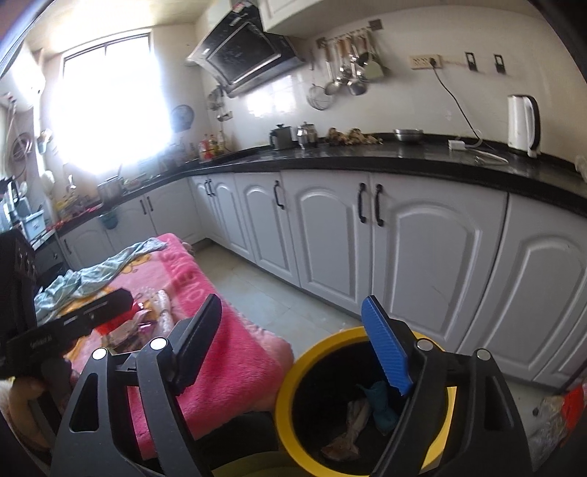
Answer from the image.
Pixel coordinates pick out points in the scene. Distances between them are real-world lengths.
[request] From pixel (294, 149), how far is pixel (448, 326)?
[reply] roughly 43.9 inches
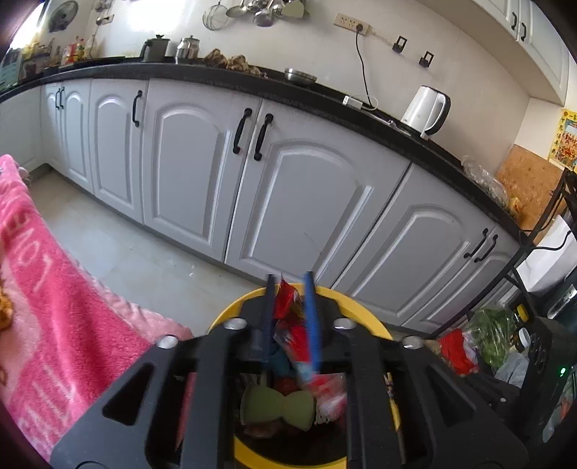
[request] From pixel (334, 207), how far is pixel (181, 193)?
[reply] roughly 19.3 inches
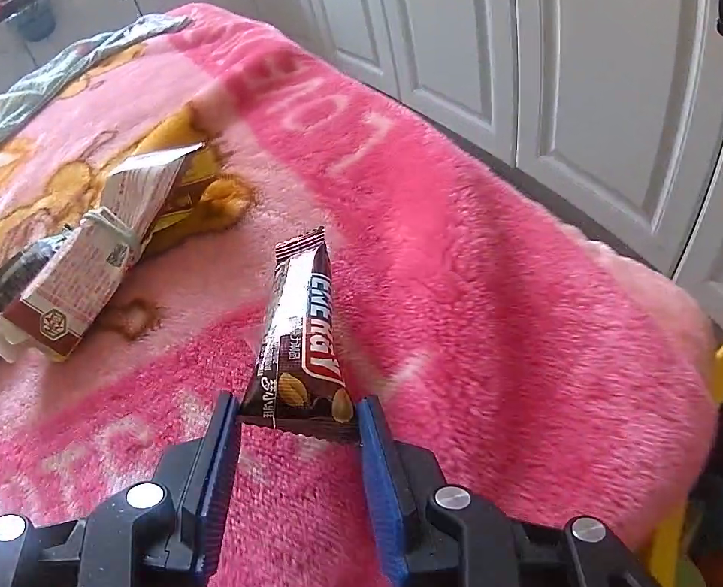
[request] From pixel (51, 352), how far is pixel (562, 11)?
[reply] roughly 29.8 inches
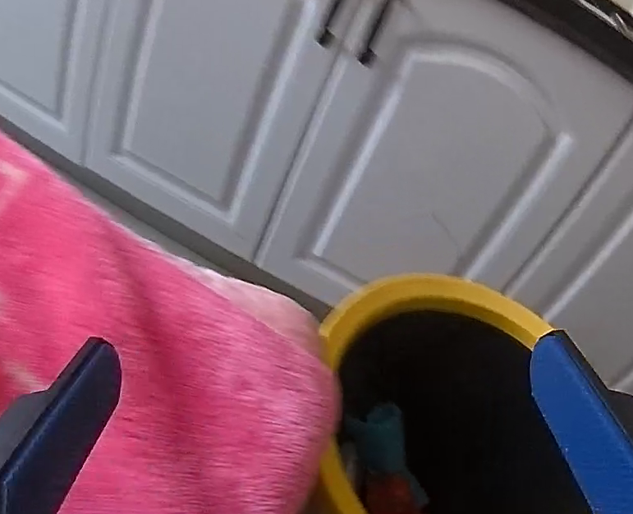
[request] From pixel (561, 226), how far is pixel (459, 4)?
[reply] roughly 13.9 inches
